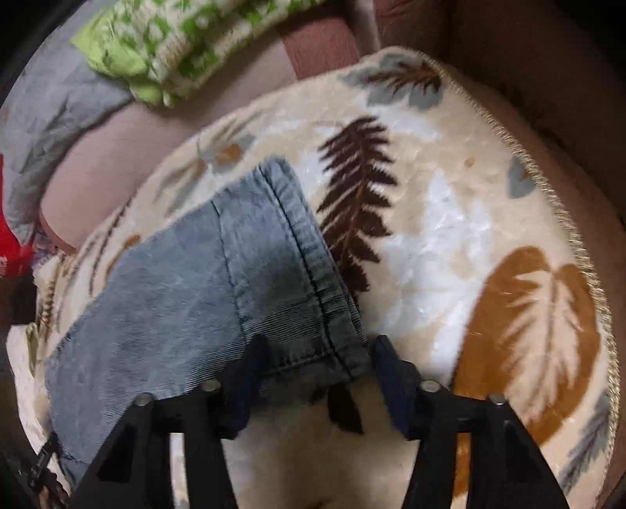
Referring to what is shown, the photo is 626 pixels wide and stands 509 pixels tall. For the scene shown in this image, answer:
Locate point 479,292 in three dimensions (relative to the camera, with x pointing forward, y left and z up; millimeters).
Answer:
(116, -93, -10)

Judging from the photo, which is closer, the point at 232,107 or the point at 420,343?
the point at 420,343

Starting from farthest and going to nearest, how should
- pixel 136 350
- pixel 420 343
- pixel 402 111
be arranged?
1. pixel 402 111
2. pixel 136 350
3. pixel 420 343

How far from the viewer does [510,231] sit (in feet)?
0.389

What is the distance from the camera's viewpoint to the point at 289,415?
12.0 centimetres

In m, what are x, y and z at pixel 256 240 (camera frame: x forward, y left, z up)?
(0.157, 0.040, 0.023)

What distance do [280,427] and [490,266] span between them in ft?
0.509

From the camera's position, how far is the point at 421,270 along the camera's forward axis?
0.132 m

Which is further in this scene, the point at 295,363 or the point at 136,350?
the point at 136,350

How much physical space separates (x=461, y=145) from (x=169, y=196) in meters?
0.309

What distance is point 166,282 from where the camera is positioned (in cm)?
16.5

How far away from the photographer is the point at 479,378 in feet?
0.326

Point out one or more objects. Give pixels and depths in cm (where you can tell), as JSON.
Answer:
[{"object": "blanket", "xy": [449, 243], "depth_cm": 13.1}, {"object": "grey quilt", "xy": [51, 109]}, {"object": "green patterned cloth", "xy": [176, 42]}, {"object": "jeans", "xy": [234, 282], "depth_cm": 15.2}]

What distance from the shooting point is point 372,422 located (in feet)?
0.360

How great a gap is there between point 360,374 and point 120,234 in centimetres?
35.8

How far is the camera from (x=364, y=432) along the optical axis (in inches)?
4.26

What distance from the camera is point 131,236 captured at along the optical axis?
0.809 ft

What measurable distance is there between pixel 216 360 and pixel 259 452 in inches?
2.49
